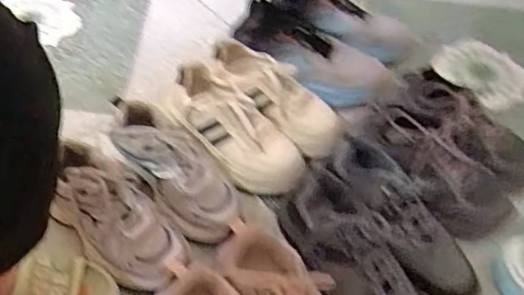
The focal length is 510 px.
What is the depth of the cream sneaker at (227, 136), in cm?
75.5
